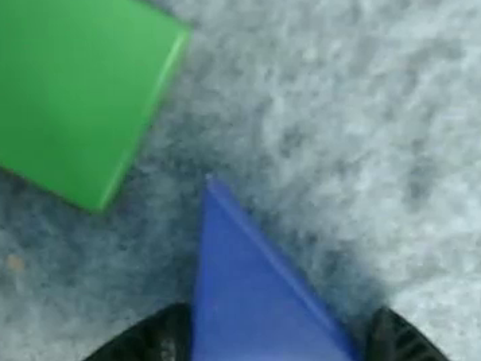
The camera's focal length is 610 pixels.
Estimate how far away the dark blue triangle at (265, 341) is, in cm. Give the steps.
Actual size: about 3.1 cm
Edge pixels: (191, 334), (360, 352)
Size in pixels = sqrt((360 - 191)^2 + (352 - 334)^2) = 170 px
Depth = focal length * actual size / size in pixels = 610 * 3.1 / 170 = 11.1 cm
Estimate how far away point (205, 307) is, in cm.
10.8
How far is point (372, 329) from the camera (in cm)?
11.3
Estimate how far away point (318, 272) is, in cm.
11.7
